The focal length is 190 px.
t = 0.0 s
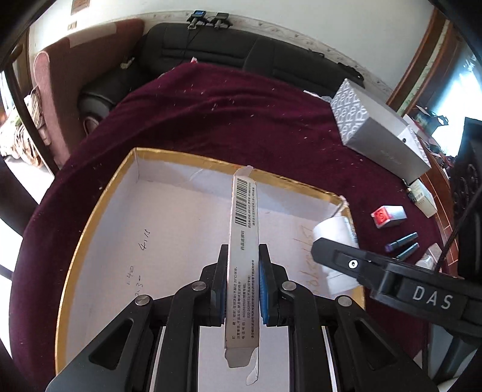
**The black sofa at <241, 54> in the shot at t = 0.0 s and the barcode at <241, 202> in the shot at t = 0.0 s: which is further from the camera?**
The black sofa

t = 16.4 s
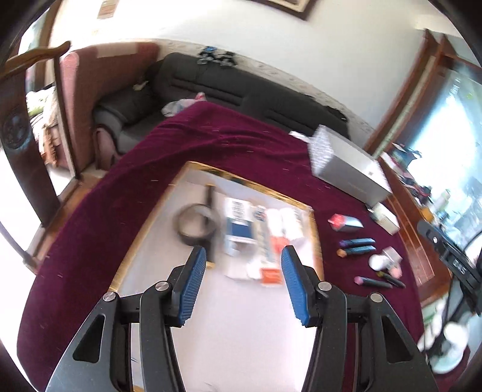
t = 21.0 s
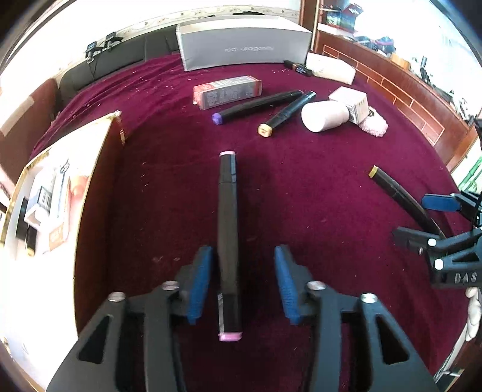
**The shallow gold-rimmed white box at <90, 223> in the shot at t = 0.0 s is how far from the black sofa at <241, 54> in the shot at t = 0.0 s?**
1319 millimeters

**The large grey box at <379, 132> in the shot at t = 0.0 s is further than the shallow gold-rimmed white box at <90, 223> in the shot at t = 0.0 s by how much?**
179 millimeters

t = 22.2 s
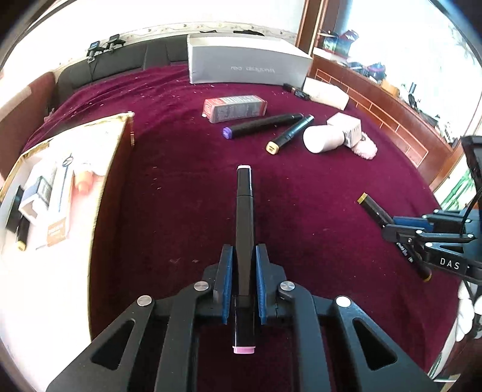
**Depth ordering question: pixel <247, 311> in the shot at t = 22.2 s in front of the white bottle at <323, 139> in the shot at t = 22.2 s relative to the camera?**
Yes

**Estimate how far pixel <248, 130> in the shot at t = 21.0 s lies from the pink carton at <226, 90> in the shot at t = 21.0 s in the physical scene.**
74 millimeters

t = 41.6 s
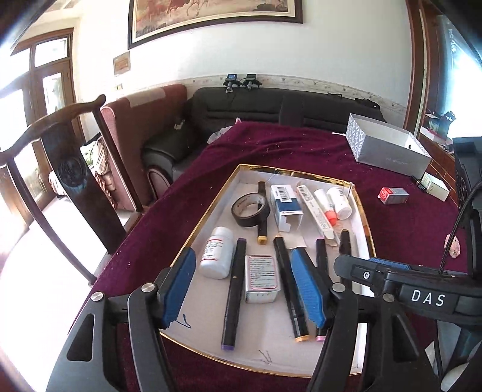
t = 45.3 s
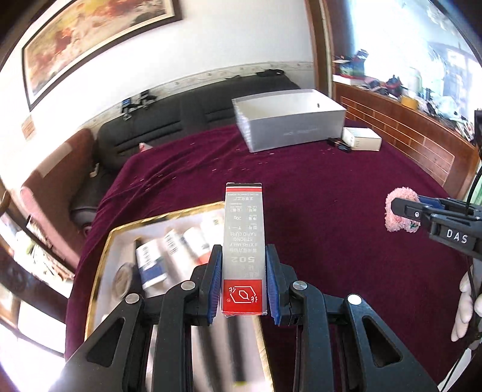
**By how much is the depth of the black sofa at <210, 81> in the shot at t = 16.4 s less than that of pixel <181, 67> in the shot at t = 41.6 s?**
258 millimeters

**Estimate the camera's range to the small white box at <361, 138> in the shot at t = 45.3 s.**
406 millimeters

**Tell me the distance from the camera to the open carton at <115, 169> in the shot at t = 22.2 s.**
129 millimeters

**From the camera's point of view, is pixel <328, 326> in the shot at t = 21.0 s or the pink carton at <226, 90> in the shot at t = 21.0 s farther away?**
The pink carton at <226, 90> in the shot at t = 21.0 s

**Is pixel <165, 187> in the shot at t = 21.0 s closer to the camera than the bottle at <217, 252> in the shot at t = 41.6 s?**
Yes

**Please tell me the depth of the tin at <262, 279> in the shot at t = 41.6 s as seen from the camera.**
175 millimeters

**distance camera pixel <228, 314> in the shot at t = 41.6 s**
163 millimeters

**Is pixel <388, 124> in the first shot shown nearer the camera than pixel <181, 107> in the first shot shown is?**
No

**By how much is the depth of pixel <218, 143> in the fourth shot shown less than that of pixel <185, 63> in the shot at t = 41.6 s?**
1192 millimeters

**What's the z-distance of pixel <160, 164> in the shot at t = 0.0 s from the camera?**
161 millimeters

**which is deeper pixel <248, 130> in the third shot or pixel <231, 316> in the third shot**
Pixel <248, 130> in the third shot

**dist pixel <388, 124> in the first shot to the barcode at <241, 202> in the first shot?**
583 millimeters

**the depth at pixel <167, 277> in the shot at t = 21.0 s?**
115 millimeters

